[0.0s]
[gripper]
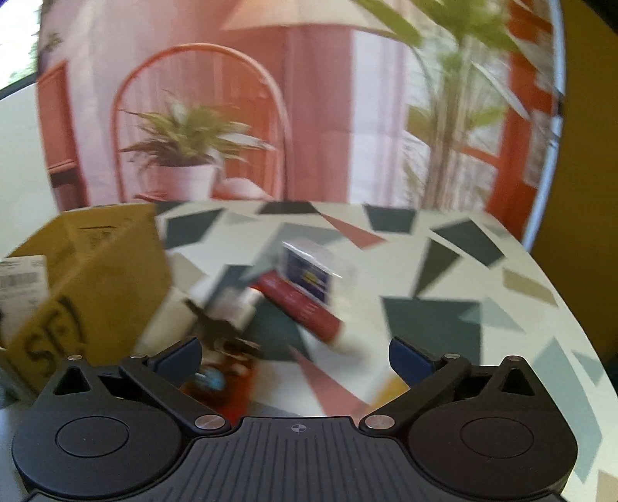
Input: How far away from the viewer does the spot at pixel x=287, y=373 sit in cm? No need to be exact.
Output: Approximately 22 cm.
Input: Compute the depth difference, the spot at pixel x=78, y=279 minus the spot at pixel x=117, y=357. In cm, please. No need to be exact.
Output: Approximately -4 cm.
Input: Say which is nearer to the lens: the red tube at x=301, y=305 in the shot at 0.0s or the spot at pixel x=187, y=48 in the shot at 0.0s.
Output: That's the red tube at x=301, y=305 in the shot at 0.0s.
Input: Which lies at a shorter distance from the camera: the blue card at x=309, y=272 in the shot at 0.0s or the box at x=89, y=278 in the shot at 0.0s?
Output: Closer: the box
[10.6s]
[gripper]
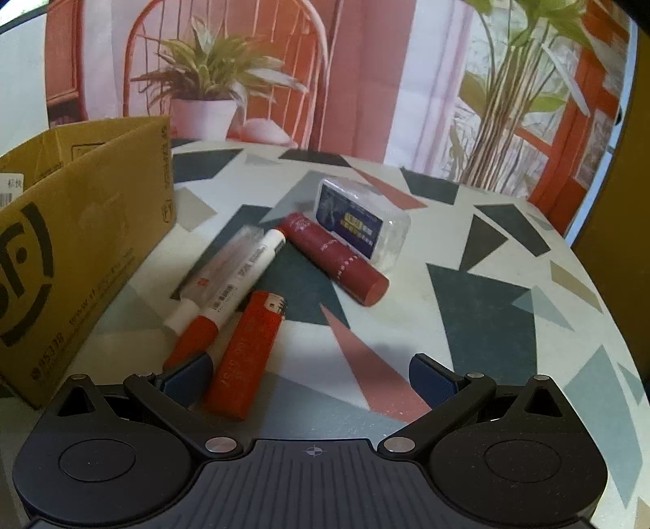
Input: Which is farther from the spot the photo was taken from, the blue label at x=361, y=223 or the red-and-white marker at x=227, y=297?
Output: The blue label.
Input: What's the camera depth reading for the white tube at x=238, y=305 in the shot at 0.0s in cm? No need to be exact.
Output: It's roughly 27 cm from the lens.
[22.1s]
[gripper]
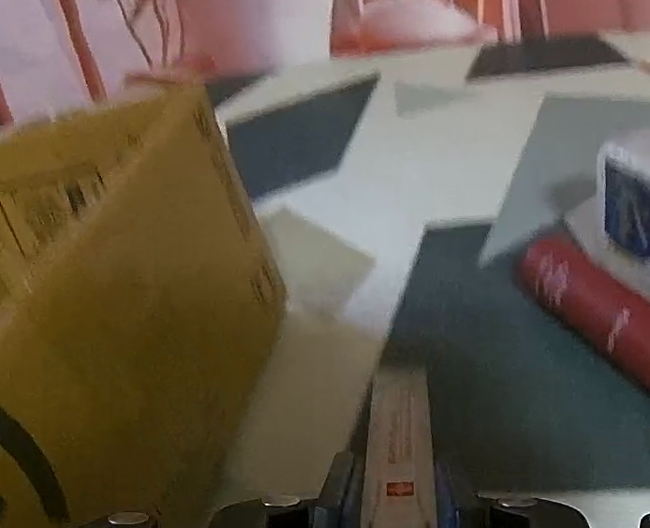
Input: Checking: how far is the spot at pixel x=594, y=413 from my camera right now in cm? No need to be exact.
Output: Somewhere near 21 cm.
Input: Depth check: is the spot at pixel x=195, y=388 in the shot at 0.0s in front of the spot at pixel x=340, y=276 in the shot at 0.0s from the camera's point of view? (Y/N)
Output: Y
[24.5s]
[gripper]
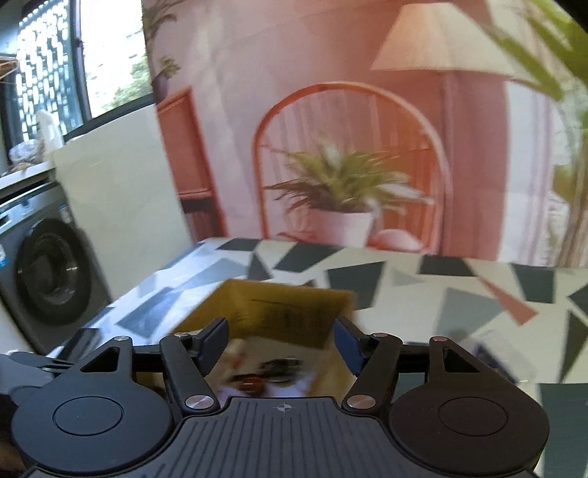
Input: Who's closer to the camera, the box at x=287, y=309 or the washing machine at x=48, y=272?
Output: The box is closer to the camera.
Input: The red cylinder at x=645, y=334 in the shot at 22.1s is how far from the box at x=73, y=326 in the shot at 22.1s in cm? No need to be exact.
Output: ~17 cm
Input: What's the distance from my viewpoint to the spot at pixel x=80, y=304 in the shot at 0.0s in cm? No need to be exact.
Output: 16 cm from the camera.
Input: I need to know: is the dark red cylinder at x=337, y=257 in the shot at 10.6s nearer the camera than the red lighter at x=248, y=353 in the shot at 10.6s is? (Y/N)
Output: N
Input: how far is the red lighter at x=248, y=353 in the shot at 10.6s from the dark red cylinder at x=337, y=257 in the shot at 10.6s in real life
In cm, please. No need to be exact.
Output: roughly 10 cm
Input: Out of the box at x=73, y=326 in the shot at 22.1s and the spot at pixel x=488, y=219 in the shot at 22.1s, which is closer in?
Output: I'd say the box at x=73, y=326 in the shot at 22.1s.
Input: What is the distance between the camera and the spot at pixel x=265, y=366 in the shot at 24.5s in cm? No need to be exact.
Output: Estimated at 29 cm.
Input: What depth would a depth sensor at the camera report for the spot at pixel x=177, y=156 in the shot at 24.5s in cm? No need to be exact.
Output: Looks like 72 cm.
